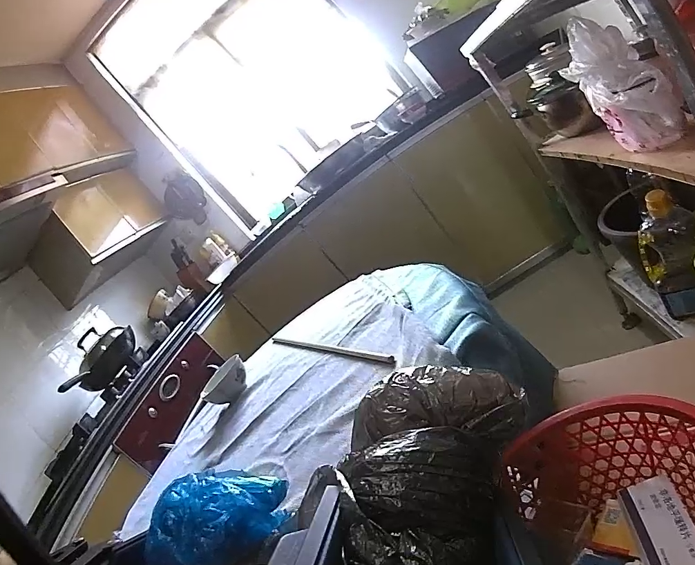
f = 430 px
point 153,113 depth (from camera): 84.4 inches.
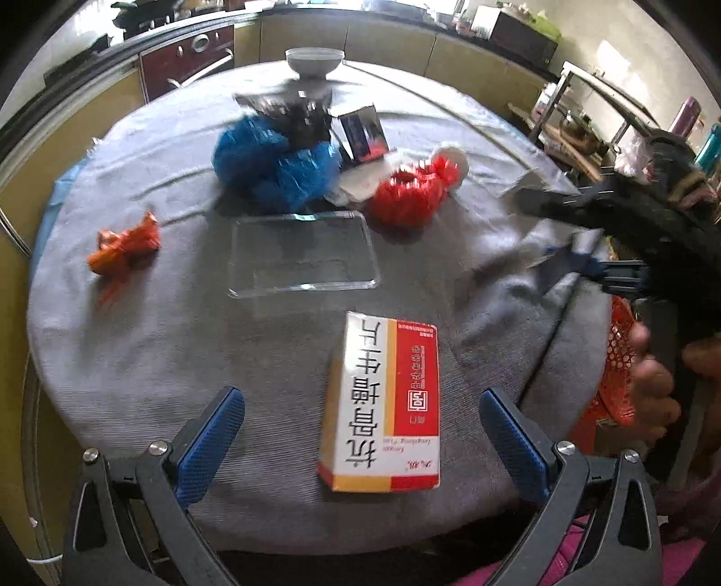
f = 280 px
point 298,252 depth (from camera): 7.8 inches.
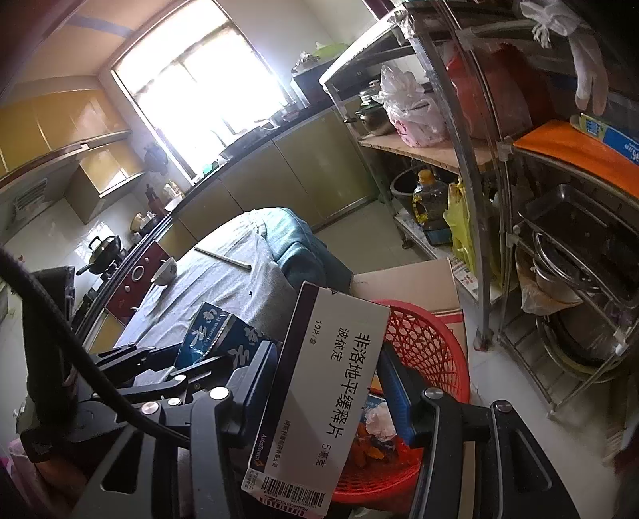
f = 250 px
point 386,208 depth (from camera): 59.8 inches.
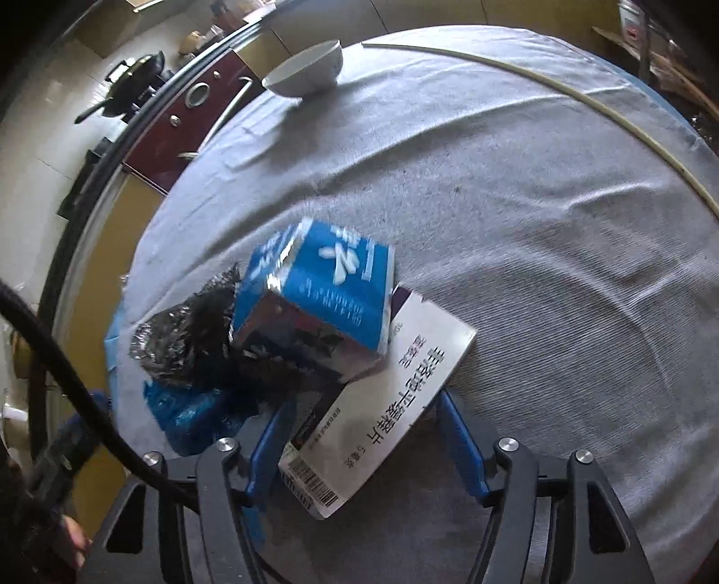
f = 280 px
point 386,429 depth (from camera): 4.6 inches.
